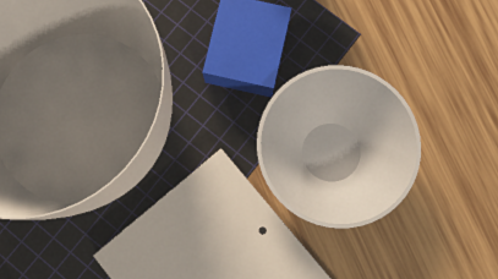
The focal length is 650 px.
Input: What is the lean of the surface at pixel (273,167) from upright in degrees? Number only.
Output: 36
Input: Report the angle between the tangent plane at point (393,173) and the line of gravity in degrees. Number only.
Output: 37
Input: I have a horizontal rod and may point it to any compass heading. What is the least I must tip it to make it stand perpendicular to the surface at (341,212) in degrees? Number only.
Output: 37
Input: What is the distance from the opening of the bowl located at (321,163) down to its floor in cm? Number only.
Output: 4.6
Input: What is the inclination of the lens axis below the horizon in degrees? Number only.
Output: 82
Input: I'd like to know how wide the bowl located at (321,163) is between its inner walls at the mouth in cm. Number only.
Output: 11.8
